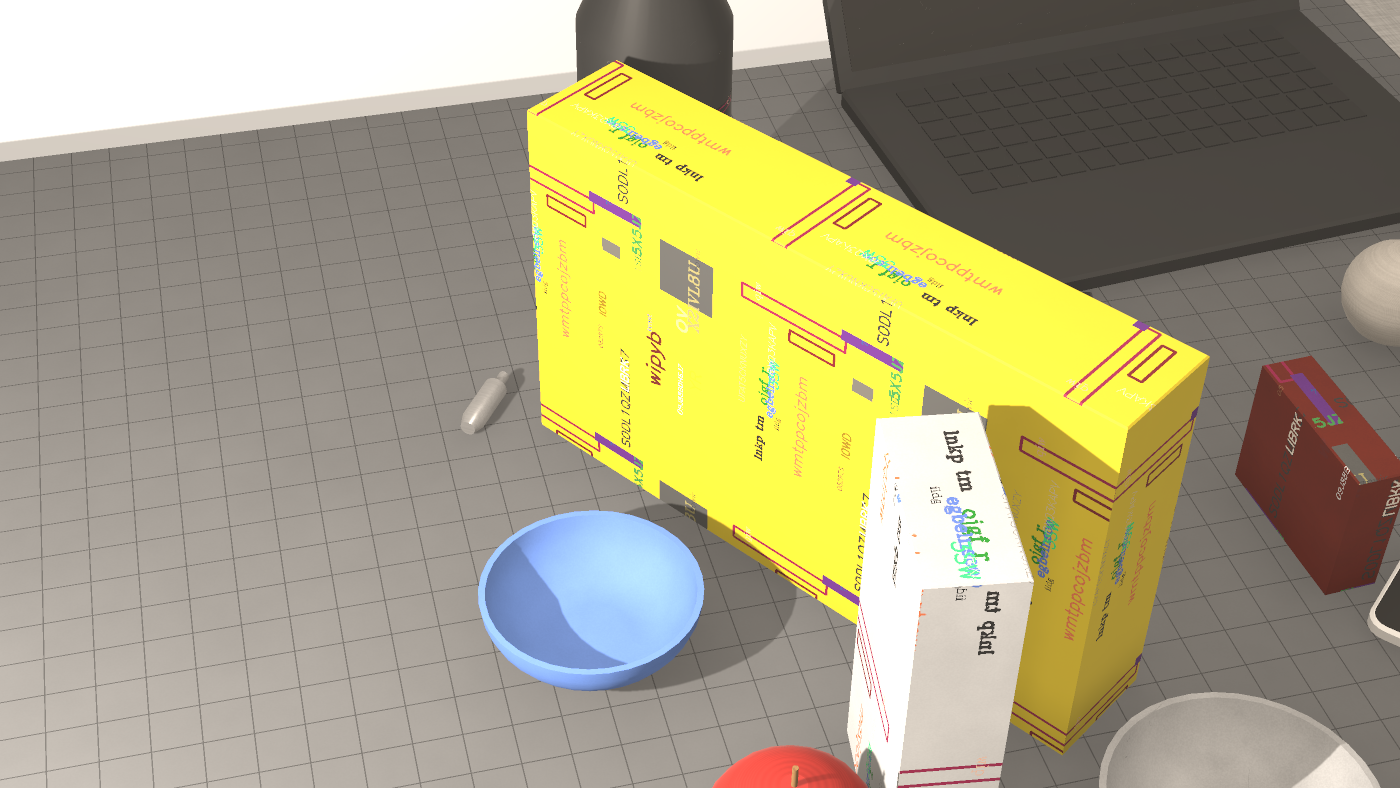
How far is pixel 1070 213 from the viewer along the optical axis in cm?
116.8

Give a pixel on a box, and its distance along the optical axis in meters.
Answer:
(936, 609), 0.716 meters

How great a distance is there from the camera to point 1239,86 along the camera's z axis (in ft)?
4.17

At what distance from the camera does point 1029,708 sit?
88.4cm

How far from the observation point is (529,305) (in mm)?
1116

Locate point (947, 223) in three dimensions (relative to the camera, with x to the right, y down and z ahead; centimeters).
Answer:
(13.9, -9.6, 115.9)

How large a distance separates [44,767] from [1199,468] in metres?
0.56

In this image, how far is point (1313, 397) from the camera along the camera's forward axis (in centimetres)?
95.7

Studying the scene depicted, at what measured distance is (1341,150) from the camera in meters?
1.22

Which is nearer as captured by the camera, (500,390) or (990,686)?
(990,686)

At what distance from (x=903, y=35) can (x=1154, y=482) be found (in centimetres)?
52.6

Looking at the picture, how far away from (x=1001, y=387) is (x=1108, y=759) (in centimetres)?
17.1

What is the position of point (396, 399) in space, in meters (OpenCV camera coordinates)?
(-0.156, 0.003, 1.056)

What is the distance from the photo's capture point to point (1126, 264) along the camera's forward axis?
3.714ft

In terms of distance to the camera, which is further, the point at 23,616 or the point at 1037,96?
the point at 1037,96

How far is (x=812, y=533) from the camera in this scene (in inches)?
36.59

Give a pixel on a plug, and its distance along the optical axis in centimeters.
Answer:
[484, 403], 103.7 centimeters

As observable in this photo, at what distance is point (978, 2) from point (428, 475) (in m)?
0.50

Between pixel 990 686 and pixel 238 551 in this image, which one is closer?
pixel 990 686
